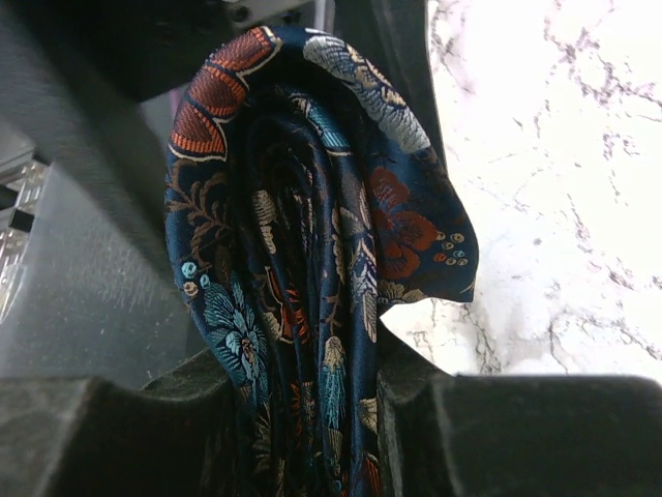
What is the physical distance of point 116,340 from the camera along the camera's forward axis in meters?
0.42

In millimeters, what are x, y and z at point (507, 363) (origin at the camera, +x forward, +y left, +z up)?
(235, -101, -66)

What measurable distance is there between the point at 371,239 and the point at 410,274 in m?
0.02

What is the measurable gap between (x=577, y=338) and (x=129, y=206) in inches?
9.09

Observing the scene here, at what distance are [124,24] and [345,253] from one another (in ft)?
0.29

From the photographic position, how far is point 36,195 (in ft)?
2.12

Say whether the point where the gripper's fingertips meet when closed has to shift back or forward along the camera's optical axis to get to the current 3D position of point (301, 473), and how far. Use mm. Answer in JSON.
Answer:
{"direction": "back", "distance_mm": 60}

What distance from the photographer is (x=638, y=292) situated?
21.5 centimetres

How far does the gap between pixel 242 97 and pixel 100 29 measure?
6.7 centimetres

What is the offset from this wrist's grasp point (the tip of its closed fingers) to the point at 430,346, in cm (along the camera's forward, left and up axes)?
(11.2, -6.8, -4.2)

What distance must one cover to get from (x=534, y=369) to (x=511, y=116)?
0.561 ft

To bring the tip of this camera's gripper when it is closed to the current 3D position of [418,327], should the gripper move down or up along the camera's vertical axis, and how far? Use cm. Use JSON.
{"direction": "down", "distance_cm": 3.1}

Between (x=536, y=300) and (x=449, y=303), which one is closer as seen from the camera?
(x=536, y=300)

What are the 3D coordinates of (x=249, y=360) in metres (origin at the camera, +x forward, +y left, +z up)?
(0.082, 0.017, -0.022)

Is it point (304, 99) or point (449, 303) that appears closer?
point (304, 99)

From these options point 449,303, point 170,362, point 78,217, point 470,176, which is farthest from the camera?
point 78,217

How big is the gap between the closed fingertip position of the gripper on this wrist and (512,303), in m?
0.15

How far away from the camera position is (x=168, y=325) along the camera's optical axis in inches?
15.26

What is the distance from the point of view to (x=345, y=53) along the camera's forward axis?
7.0 cm

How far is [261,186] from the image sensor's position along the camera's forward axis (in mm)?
82

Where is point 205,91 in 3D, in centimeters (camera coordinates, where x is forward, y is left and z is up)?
(6.6, 2.1, 2.6)

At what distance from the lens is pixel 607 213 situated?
0.23 metres

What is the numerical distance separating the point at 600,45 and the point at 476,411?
1.066 ft

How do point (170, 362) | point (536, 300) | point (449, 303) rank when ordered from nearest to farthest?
point (536, 300) < point (449, 303) < point (170, 362)

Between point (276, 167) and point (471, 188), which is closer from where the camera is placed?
point (276, 167)

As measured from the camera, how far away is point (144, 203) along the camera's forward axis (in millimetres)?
91

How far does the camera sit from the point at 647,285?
214mm
